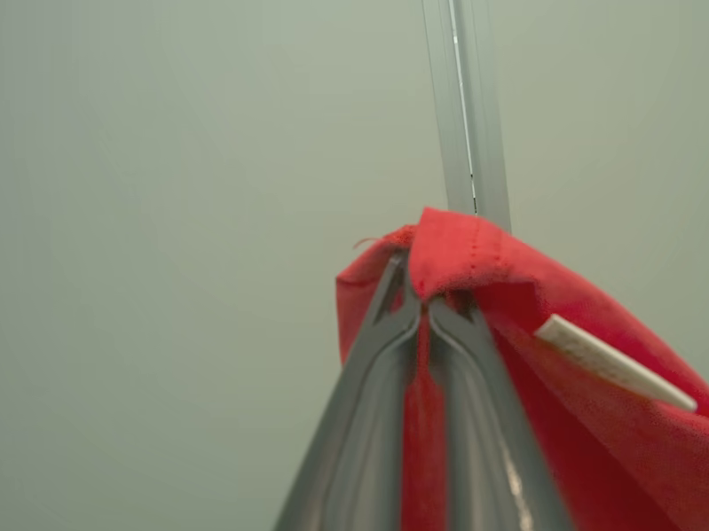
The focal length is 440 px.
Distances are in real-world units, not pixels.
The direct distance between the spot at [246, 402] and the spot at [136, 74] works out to 34.2 cm.
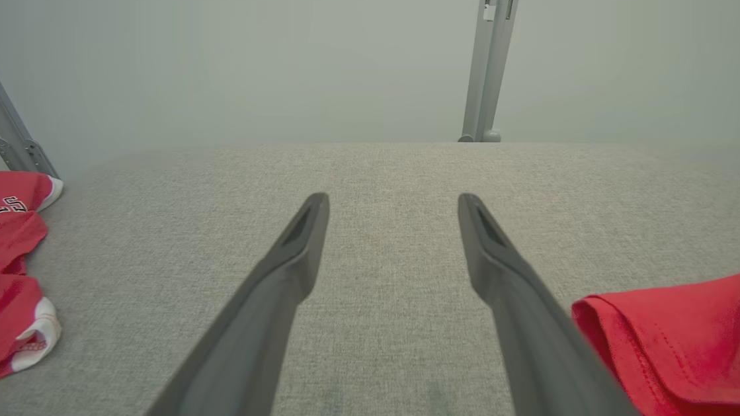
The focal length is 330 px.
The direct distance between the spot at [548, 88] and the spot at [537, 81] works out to 3.1 cm.
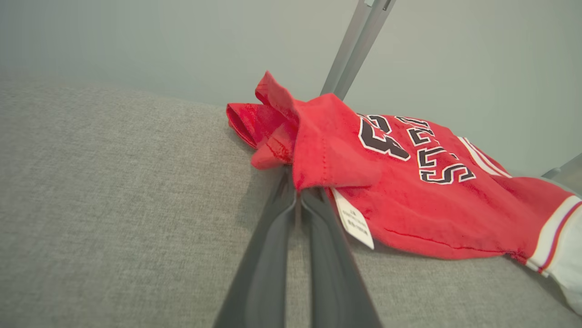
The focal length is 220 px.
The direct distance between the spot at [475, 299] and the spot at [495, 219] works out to 10.8 cm.
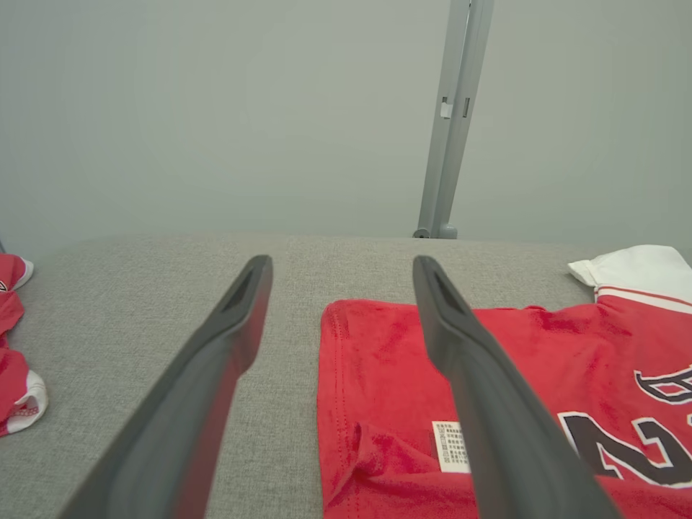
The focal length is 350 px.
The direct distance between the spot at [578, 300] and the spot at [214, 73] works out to 63.6 cm.
